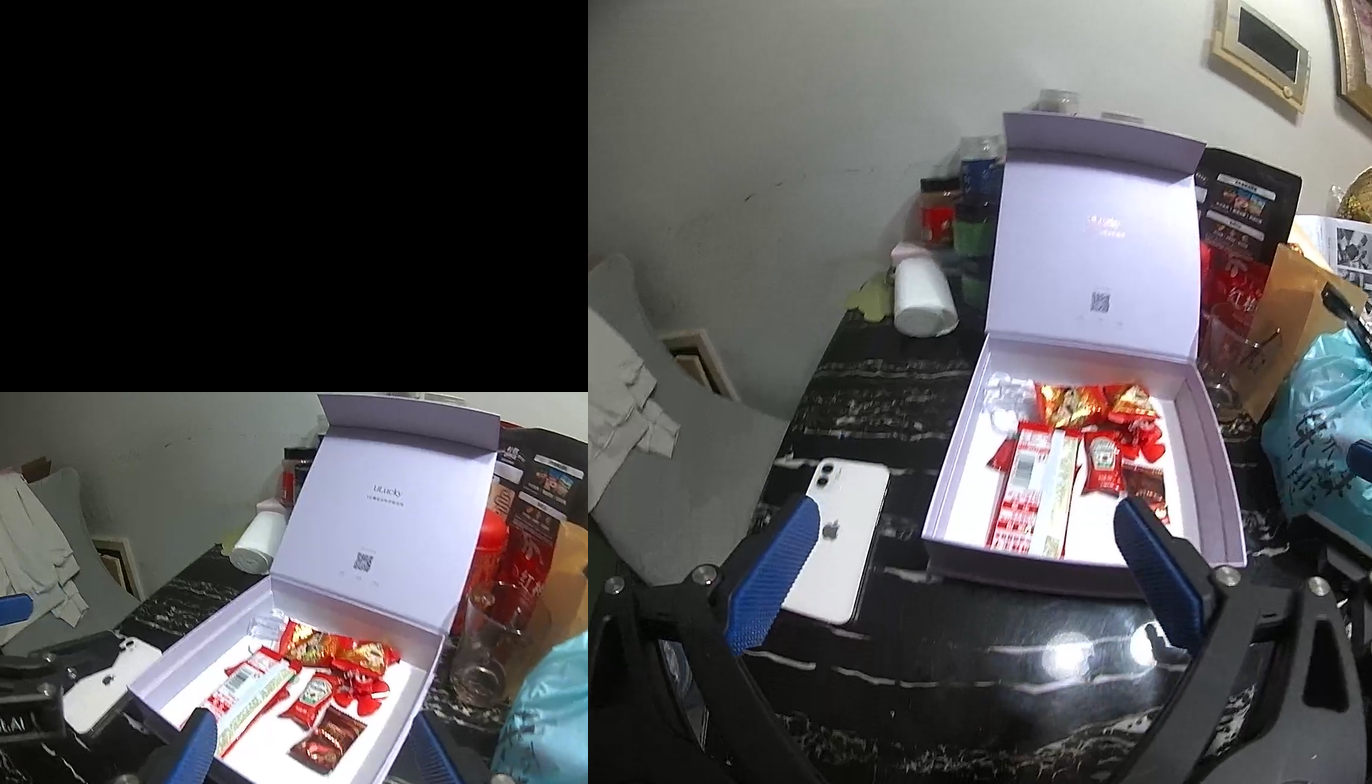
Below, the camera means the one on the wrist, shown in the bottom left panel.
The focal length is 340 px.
Teleop here, how wide is the dark brown sachet @ (327, 740) so I can set the jaws?
3.5 cm

Kindly provide the distance between the ketchup sachet @ (313, 696) and the white phone @ (106, 685).
23.9 cm

Can you tell how far the white phone @ (106, 685) is from the camera?
33.9 cm

